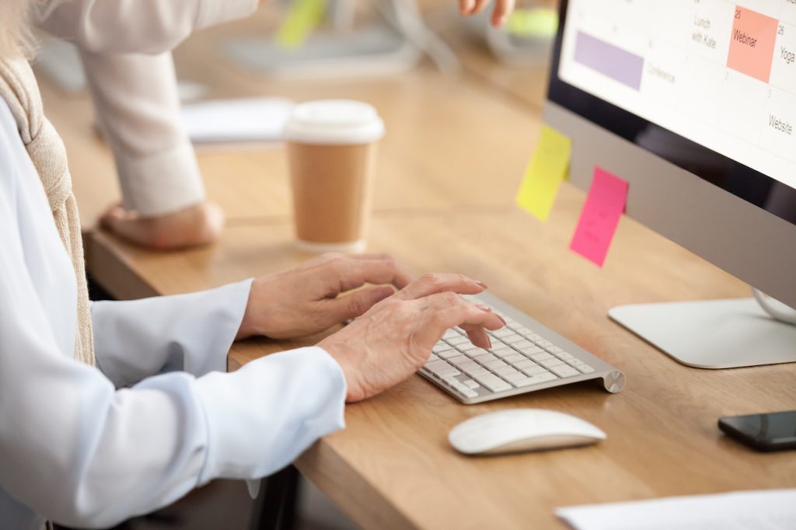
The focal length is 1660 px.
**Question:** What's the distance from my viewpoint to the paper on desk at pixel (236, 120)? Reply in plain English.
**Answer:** From the viewpoint of this photo, the paper on desk at pixel (236, 120) is 194.1 cm away.

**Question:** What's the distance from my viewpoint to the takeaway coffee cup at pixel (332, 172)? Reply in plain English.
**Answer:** From the viewpoint of this photo, the takeaway coffee cup at pixel (332, 172) is 151.8 cm away.

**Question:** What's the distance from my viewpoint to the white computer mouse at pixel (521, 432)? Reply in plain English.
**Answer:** From the viewpoint of this photo, the white computer mouse at pixel (521, 432) is 114.1 cm away.

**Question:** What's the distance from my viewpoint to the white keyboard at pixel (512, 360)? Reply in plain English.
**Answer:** From the viewpoint of this photo, the white keyboard at pixel (512, 360) is 126.6 cm away.

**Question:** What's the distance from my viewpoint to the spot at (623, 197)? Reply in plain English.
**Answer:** From the viewpoint of this photo, the spot at (623, 197) is 141.8 cm away.

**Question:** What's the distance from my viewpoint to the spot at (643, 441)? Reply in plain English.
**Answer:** From the viewpoint of this photo, the spot at (643, 441) is 118.6 cm away.

